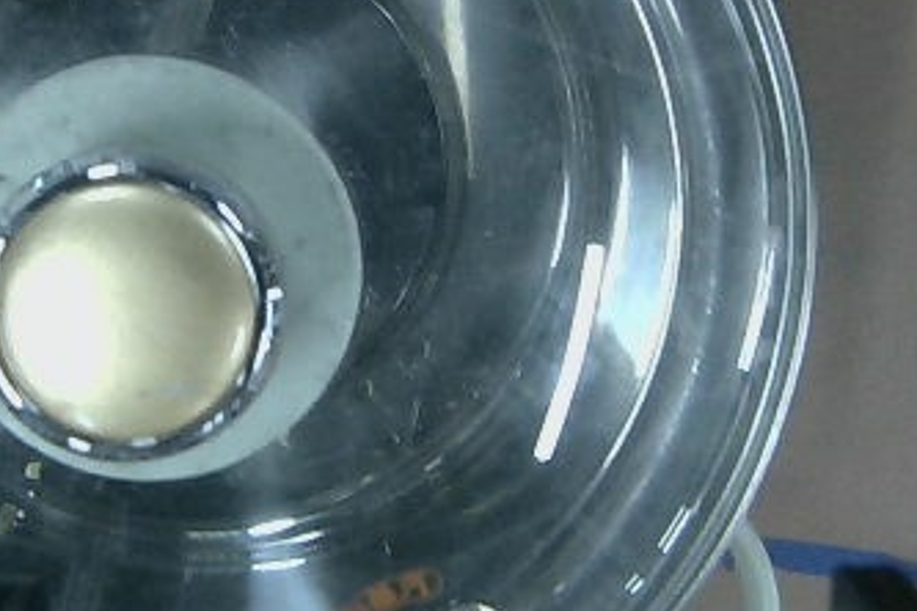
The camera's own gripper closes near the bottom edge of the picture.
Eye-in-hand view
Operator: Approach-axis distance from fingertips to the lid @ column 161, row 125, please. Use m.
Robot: 0.040 m
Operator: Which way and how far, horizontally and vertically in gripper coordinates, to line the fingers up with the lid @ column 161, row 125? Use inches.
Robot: 1.5 in to the left, then 2.2 in up
